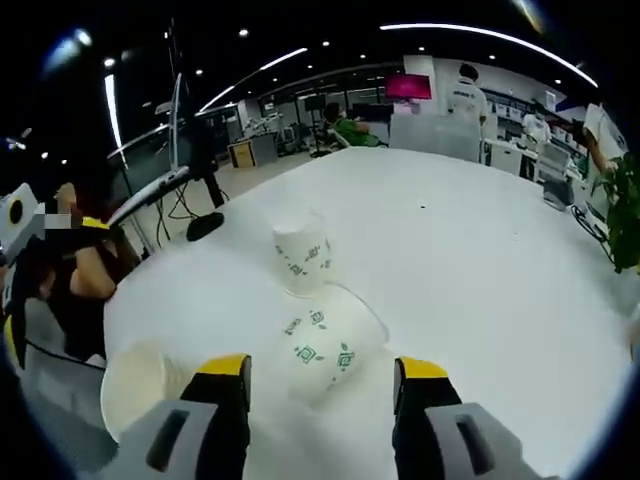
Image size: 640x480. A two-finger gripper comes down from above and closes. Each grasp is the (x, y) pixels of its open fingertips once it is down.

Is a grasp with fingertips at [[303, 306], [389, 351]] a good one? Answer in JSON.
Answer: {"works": true}

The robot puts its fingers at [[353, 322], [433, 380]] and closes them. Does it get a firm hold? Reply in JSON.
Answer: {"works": false, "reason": "finger_hits_object"}

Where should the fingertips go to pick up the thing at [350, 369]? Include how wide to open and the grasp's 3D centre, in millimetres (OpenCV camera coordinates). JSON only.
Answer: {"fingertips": [[297, 315], [368, 377]], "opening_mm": 85, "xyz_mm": [7, 70, 158]}

